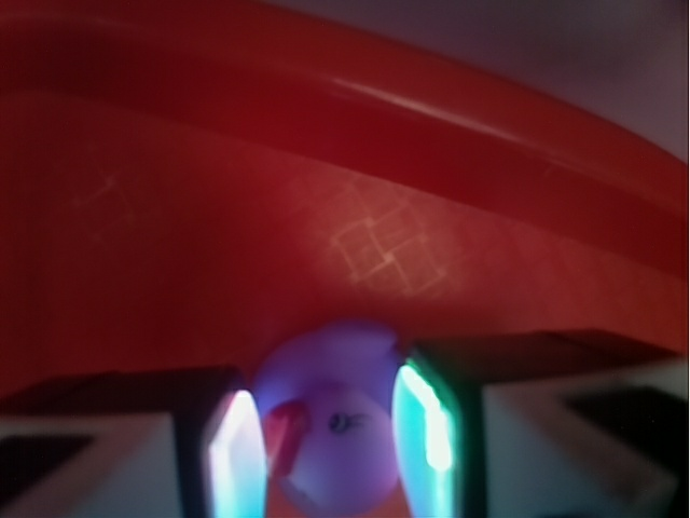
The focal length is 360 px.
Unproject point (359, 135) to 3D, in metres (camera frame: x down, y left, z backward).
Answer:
(-0.023, -0.006, -0.063)

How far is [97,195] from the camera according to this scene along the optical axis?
0.222ft

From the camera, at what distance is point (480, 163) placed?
0.063 metres

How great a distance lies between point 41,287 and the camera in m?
0.067

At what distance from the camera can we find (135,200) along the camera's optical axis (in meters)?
0.068

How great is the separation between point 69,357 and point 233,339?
0.034m

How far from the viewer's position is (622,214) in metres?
0.065

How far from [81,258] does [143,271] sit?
1.3cm

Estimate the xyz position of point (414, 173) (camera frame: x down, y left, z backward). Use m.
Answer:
(-0.018, -0.017, -0.069)

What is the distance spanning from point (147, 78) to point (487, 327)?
0.081m

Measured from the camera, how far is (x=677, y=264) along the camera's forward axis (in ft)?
0.242

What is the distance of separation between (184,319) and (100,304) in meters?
0.017

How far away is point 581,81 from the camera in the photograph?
75 millimetres

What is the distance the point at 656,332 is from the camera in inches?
3.04

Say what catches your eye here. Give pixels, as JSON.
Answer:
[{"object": "duck", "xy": [336, 431]}]
